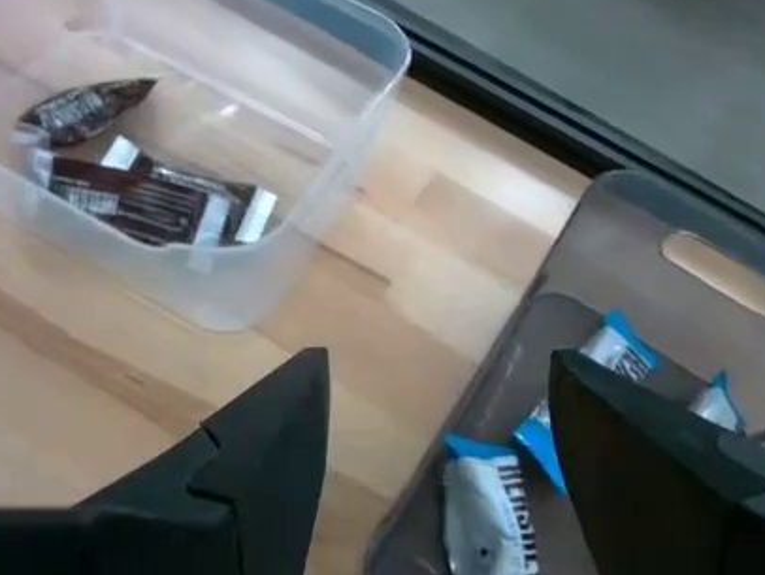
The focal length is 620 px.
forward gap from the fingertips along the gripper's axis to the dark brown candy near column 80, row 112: 19.2 centimetres
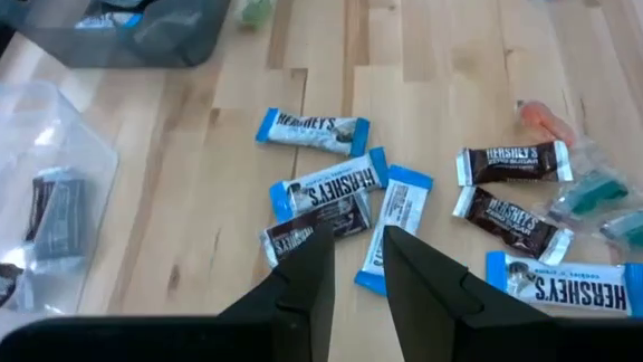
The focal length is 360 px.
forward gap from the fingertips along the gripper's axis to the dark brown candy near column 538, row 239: 11.3 centimetres
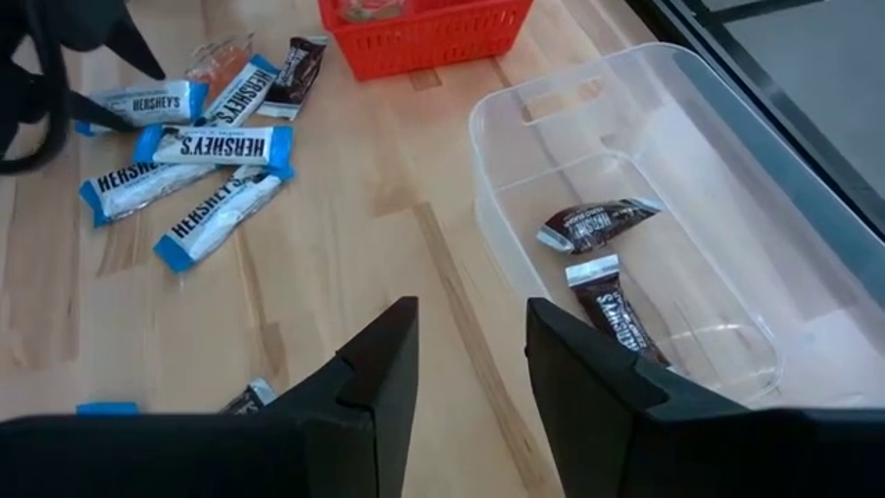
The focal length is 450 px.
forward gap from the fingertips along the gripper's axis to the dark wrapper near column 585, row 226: 15.4 centimetres
